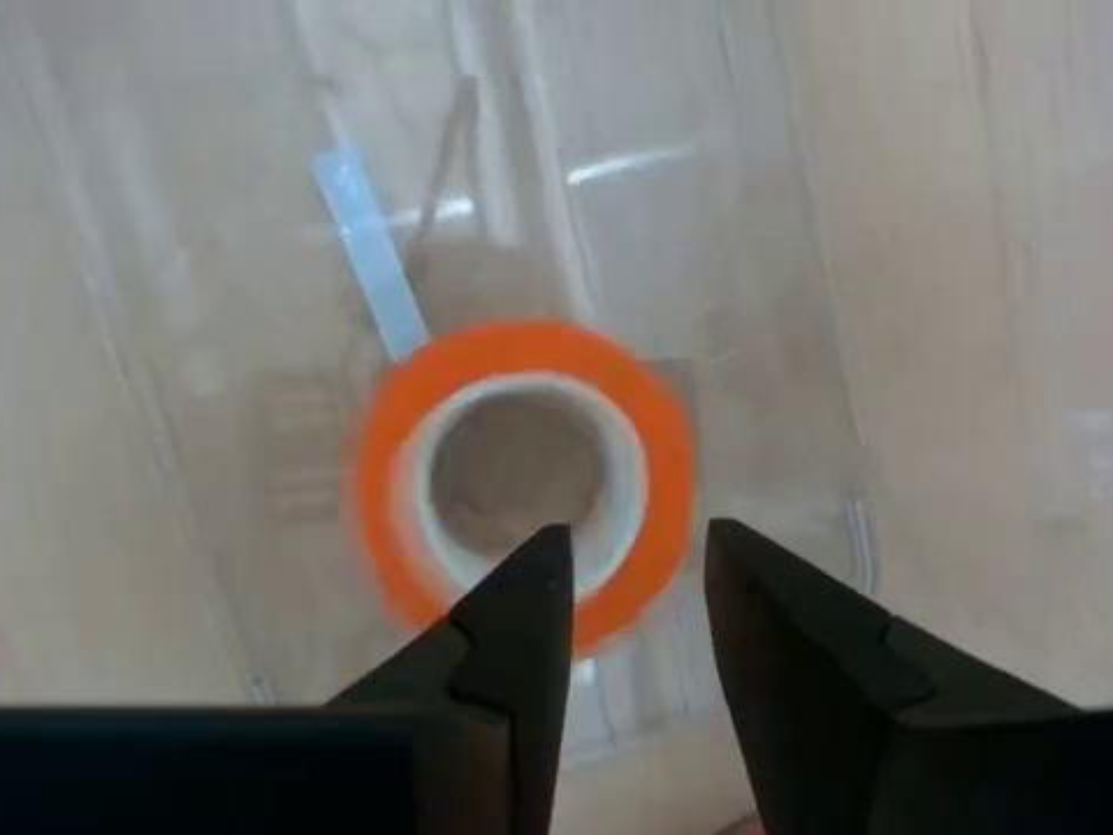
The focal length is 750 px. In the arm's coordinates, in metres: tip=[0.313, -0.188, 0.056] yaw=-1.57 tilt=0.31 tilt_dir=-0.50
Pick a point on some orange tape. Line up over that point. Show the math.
Orange tape: pixel (520, 478)
Going straight down, the gripper lands at: (571, 482)
Error right in the image ≈ -0.011 m
Error up in the image ≈ 0.001 m
Image right, in the arm's axes = (cos(yaw), sin(yaw)) = (cos(-1.57), sin(-1.57)) = (0.001, -1.000)
Image up, in the arm's axes = (-sin(yaw), cos(yaw)) = (1.000, 0.001)
Move = error right × image right + error up × image up = -0.011 × (0.001, -1.000) + 0.001 × (1.000, 0.001) = (0.001, 0.011) m
Goal = tip + move = (0.313, -0.188) + (0.001, 0.011) = (0.314, -0.177) m
Length of the move = √(0.001² + 0.011²) = 0.011 m
Lined up already (within 0.02 m)? 0.011 < 0.02, so yes
